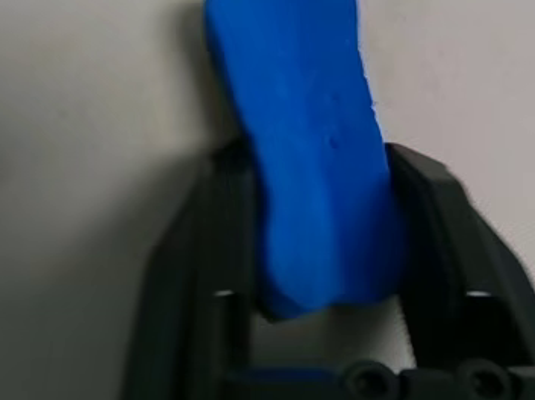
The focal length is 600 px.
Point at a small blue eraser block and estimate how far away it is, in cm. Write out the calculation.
Location: (282, 41)
Opposite edges: (251, 149), (376, 124)
Apparent span = sqrt((376 - 251)**2 + (149 - 124)**2) = 127 px
Real span ~ 2.6 cm
Distance from the camera = focal length * real span / apparent span = 600 * 2.6 / 127 = 12.3 cm
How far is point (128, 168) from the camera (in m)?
0.15
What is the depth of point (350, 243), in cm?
11.8
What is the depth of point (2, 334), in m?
0.13
